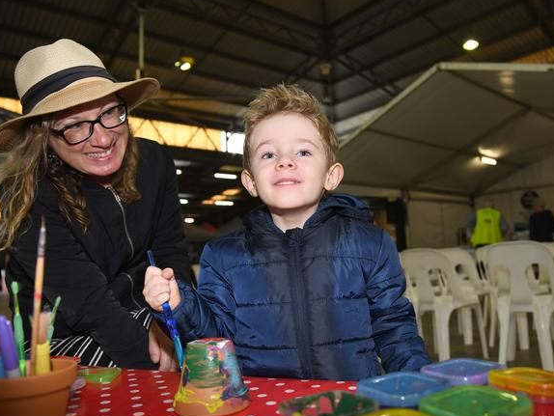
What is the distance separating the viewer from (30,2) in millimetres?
9190

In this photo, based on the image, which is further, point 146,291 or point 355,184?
point 355,184

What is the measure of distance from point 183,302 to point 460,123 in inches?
329

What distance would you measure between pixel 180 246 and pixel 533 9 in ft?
35.7

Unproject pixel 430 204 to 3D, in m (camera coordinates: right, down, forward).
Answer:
(3.96, -0.10, 12.00)

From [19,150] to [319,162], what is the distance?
974 mm

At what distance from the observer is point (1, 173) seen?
5.06 ft

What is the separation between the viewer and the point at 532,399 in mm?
507

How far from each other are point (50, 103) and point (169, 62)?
1112 centimetres

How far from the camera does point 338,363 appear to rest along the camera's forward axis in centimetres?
127

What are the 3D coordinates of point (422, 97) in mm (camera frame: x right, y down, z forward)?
(2247, -1701, 7226)

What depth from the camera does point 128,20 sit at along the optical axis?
1011 cm

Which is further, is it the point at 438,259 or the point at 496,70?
the point at 496,70

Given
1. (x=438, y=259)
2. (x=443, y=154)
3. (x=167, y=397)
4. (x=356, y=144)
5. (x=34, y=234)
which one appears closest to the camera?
(x=167, y=397)

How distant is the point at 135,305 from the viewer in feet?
5.53

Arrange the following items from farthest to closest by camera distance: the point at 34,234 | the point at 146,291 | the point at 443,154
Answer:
the point at 443,154
the point at 34,234
the point at 146,291

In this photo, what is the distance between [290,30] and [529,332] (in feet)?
30.7

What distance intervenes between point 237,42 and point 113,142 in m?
10.9

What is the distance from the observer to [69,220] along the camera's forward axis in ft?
5.14

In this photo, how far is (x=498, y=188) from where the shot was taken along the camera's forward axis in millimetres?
12906

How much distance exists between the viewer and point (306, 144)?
136 cm

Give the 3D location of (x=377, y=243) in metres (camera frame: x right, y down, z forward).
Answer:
(0.30, 0.11, 1.38)

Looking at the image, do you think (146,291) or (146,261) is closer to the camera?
(146,291)
